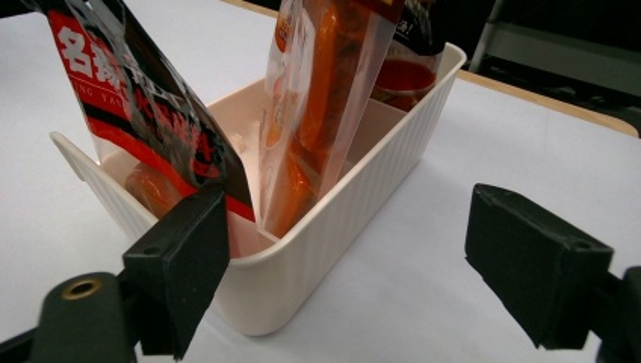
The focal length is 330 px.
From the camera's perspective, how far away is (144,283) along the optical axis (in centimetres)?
6.2

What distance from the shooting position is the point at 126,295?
0.062 metres

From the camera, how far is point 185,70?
387 mm

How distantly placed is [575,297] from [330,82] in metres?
0.094

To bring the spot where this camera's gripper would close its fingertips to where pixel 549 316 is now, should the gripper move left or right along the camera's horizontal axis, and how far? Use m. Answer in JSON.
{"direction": "right", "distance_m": 0.039}

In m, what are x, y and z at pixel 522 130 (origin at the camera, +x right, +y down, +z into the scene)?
(0.205, -0.052, 0.328)

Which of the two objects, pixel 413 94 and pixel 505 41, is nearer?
pixel 413 94

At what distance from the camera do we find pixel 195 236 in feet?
0.237

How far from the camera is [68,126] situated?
0.300 meters

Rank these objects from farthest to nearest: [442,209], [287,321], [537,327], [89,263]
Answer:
[442,209] > [89,263] > [287,321] > [537,327]

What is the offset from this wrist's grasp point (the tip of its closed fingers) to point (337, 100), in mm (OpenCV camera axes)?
(-2, -39, 11)

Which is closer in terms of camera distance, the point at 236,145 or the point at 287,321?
the point at 287,321

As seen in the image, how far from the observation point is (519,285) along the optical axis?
0.253ft

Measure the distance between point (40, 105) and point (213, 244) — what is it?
357mm

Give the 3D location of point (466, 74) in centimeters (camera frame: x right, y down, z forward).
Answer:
(20.5, -15.0, 45.4)

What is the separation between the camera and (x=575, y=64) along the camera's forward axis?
1.366m

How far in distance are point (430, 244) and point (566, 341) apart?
159mm

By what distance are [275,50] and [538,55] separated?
64.28 inches

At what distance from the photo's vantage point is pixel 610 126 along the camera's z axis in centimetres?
37.6

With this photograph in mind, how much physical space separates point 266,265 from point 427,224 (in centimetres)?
16.2

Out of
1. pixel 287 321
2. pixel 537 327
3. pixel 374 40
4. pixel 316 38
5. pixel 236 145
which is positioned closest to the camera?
pixel 537 327

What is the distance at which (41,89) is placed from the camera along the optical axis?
342 millimetres

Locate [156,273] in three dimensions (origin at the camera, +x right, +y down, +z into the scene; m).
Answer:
(-0.030, 0.017, 0.061)

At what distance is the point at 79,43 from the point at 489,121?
1.124 ft

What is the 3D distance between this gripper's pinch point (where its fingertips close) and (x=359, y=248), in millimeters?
116

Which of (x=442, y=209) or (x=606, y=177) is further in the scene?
(x=606, y=177)

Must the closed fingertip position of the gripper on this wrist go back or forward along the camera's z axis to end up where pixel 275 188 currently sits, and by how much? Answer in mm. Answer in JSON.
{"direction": "forward", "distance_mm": 61}
